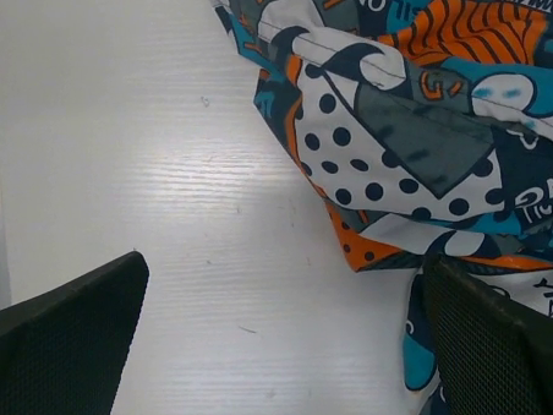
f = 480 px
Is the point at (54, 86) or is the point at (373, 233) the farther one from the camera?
point at (54, 86)
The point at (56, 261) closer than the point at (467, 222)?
No
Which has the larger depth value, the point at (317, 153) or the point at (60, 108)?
point at (60, 108)
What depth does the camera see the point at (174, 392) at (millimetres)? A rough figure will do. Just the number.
366
